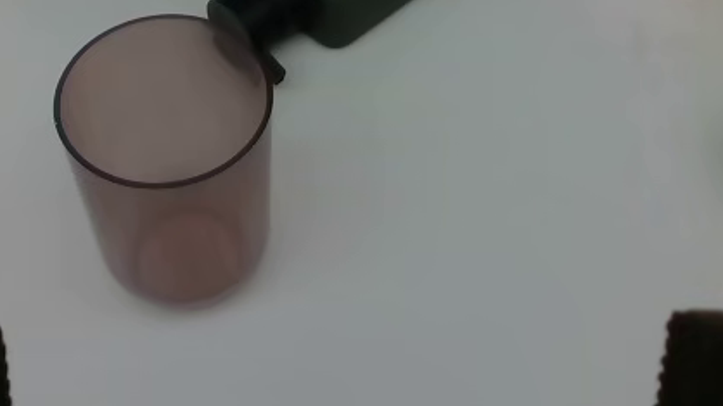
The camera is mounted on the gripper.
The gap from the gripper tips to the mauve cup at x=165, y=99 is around 26 cm.
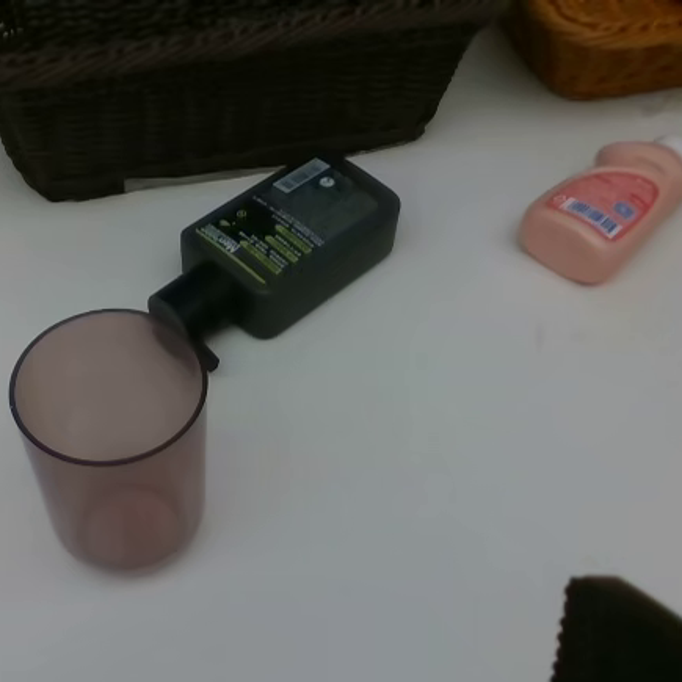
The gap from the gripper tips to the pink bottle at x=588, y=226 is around 41 cm.
